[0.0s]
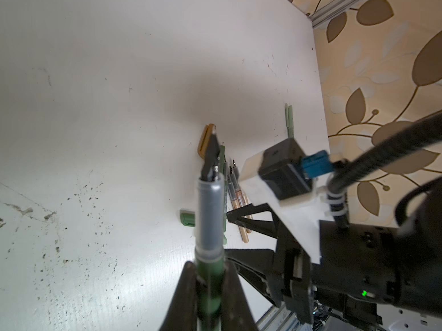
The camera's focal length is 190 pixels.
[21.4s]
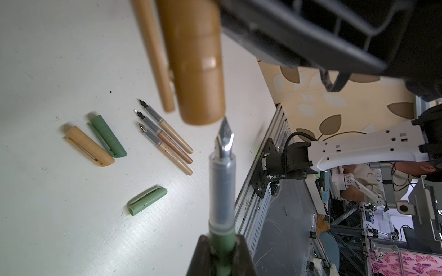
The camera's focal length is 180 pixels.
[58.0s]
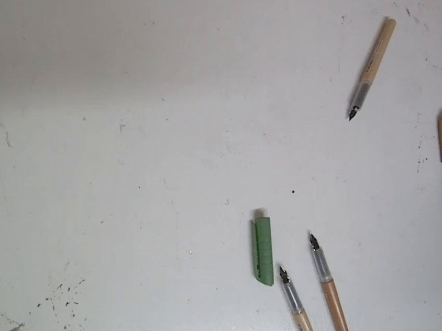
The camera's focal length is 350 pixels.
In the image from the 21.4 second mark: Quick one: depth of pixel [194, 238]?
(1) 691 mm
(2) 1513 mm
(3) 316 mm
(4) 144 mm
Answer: (3)
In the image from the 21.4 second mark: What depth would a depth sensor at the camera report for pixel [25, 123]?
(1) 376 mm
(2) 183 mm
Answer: (2)
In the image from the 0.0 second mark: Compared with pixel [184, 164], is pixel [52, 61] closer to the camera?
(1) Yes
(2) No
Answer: (1)
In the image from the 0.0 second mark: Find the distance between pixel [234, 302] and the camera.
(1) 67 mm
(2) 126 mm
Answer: (1)
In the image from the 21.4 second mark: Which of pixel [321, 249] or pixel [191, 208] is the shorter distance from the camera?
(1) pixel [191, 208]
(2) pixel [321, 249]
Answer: (1)
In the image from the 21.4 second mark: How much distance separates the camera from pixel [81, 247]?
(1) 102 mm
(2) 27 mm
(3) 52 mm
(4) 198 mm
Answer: (4)
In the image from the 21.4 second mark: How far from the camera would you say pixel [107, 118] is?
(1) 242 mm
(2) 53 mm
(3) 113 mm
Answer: (1)
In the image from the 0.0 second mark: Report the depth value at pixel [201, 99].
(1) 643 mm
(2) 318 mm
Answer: (2)
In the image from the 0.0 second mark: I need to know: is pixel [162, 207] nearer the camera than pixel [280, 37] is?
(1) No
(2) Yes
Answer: (2)
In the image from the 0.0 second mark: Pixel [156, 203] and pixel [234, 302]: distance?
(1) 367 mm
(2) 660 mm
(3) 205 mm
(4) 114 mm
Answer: (3)
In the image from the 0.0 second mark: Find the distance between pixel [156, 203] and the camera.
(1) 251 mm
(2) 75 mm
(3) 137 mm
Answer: (1)
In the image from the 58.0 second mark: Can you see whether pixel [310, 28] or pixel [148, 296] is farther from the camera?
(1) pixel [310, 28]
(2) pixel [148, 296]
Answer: (1)
